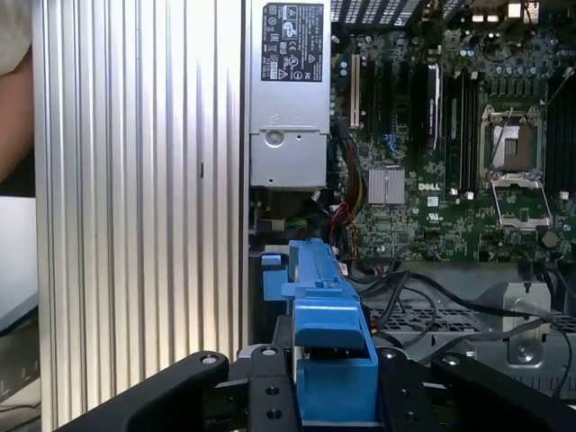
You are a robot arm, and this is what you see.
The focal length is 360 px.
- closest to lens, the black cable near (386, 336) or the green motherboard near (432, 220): the black cable
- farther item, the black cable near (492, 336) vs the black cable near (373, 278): the black cable near (373, 278)
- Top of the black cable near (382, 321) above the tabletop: 2.9 inches
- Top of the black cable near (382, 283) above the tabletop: 0.7 inches
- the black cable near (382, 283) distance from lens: 17.5 inches
